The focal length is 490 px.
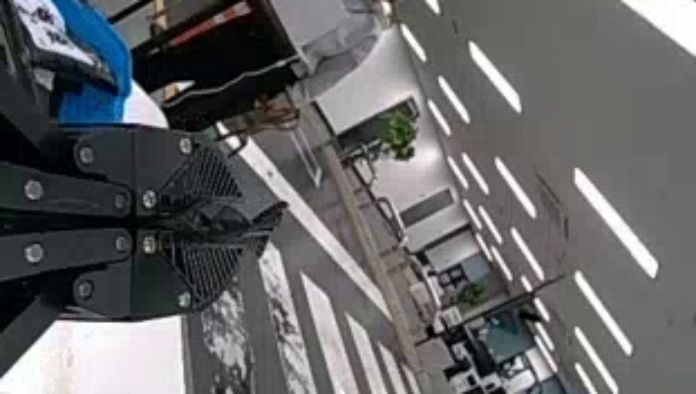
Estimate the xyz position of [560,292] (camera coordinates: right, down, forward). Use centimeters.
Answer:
(349.6, 156.4, 761.4)

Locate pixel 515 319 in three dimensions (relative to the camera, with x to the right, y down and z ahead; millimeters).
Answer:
(2679, 1948, 7444)

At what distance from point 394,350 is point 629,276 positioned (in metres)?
2.935

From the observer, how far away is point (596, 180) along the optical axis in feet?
14.702

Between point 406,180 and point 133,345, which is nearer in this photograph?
point 133,345

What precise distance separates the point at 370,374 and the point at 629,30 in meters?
3.464

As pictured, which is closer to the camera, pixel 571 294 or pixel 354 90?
pixel 571 294

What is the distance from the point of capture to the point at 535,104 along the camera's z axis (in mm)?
5164

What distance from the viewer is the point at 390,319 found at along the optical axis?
22.971 feet

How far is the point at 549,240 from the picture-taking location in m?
6.924

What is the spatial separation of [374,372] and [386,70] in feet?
17.296

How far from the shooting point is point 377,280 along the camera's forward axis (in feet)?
24.441

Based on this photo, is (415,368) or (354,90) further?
(354,90)

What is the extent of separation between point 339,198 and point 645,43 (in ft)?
18.483

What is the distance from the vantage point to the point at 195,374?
1985 millimetres

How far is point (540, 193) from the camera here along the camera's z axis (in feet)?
21.135

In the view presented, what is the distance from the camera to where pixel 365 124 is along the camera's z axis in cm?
846.2

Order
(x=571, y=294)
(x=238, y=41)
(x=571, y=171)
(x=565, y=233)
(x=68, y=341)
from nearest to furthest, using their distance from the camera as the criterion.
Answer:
(x=68, y=341) → (x=238, y=41) → (x=571, y=171) → (x=565, y=233) → (x=571, y=294)

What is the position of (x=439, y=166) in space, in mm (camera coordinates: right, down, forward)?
(1634, -530, 8518)

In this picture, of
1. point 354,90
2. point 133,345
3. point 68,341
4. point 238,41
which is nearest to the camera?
point 68,341

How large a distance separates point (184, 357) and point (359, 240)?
585.5 centimetres

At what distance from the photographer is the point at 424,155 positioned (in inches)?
335.23

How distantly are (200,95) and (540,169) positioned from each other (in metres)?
4.783
